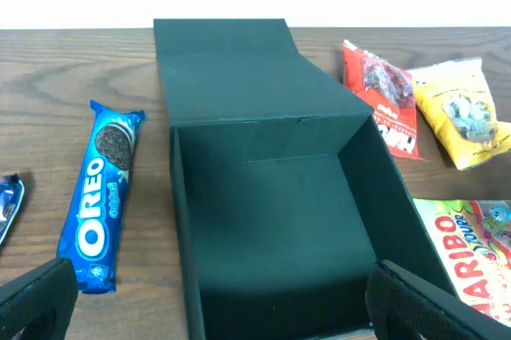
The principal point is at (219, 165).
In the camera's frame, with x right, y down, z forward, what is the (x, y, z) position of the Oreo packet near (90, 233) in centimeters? (-10.6, 5.7, 26.1)
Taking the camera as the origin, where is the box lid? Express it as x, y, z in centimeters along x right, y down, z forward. (2.1, -10.3, 36.6)
